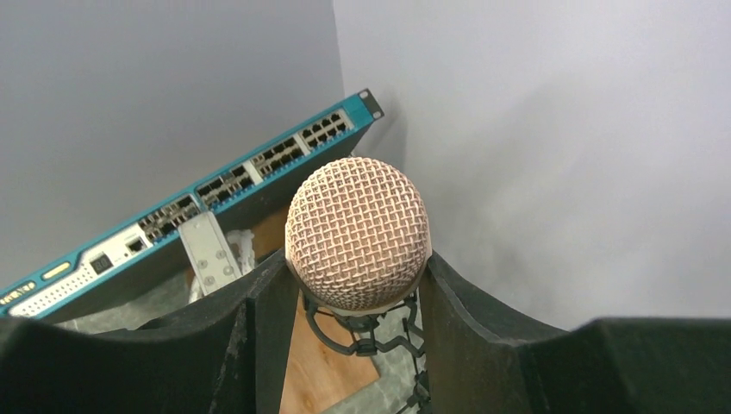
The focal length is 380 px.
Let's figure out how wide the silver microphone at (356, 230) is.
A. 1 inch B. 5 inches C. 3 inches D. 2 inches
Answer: D
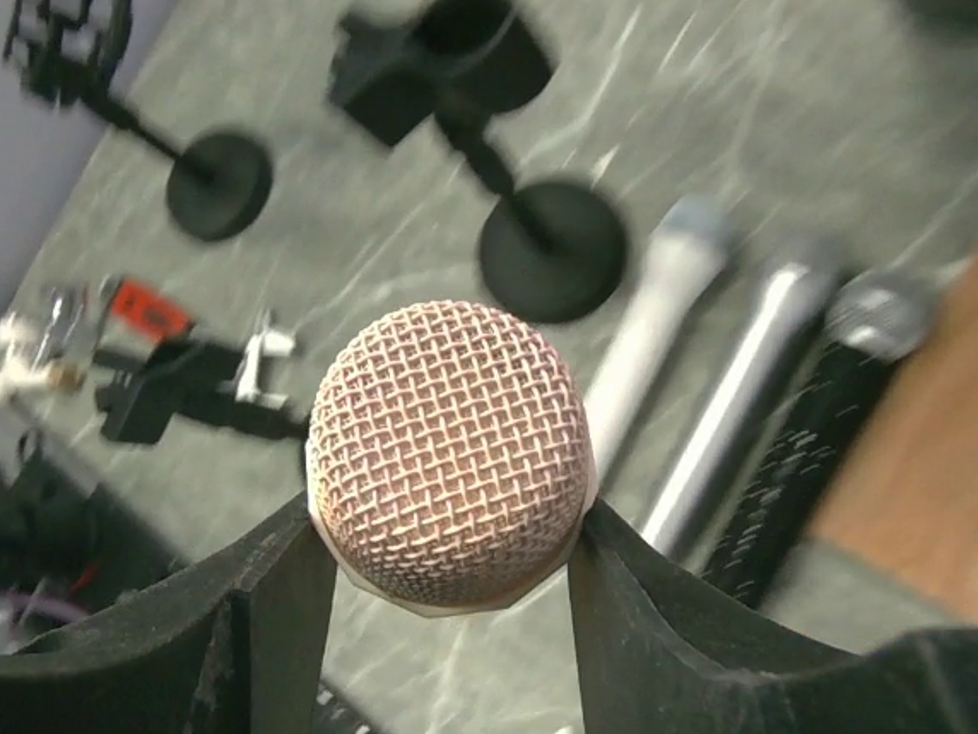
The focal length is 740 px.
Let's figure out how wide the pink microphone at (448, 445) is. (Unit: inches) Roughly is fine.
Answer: 2 inches.
